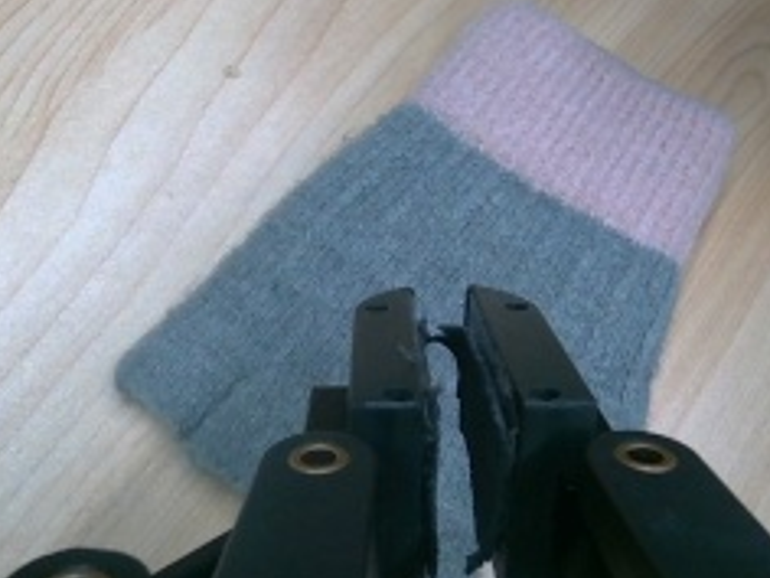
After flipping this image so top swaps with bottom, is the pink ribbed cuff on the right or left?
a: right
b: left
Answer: a
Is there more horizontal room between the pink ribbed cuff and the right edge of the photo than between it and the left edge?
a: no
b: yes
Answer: a
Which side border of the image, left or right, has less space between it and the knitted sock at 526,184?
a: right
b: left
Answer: a
